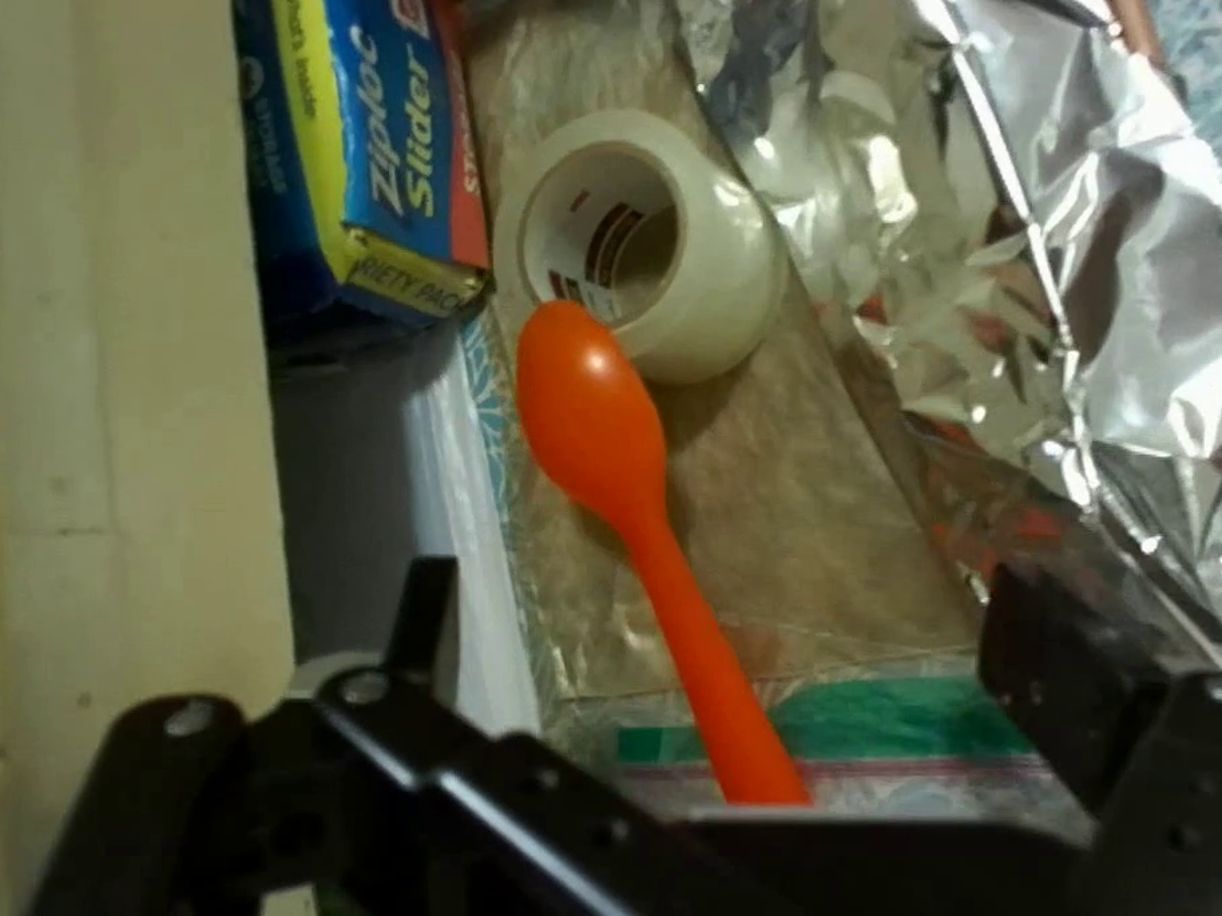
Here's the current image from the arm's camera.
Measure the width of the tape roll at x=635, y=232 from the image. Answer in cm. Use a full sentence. A gripper closing on the tape roll at x=635, y=232 needs an opening of about 4.7 centimeters.
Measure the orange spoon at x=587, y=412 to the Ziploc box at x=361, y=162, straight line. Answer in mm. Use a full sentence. The Euclidean distance from the orange spoon at x=587, y=412 to the Ziploc box at x=361, y=162 measures 82 millimeters.
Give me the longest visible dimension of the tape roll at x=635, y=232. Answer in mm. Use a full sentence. The real-world length of the tape roll at x=635, y=232 comes to approximately 71 millimeters.
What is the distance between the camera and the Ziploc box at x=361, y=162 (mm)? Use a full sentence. The distance from the camera to the Ziploc box at x=361, y=162 is 233 millimeters.
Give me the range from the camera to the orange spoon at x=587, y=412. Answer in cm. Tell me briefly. The depth of the orange spoon at x=587, y=412 is 21.5 centimeters.
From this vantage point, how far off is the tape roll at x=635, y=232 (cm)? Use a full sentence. The tape roll at x=635, y=232 has a depth from the camera of 26.6 centimeters.
